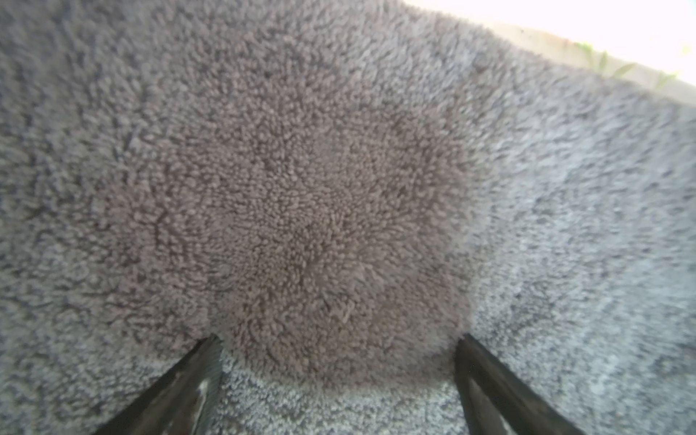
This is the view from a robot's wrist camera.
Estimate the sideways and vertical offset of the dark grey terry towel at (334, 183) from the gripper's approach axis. Left: 1 millimetre / up: 53 millimetres
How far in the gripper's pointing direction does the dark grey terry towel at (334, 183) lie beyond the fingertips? 31 millimetres
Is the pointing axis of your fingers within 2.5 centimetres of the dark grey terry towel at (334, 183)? Nope
